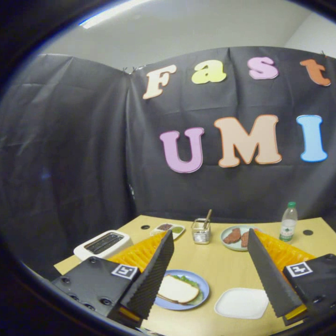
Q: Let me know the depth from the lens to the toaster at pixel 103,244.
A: About 410 millimetres.
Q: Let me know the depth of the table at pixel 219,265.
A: About 416 millimetres.
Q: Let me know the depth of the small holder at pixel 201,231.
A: About 596 millimetres.
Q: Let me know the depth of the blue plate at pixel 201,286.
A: About 319 millimetres.
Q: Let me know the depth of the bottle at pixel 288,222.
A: About 395 millimetres.
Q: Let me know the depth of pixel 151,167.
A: About 1097 millimetres.
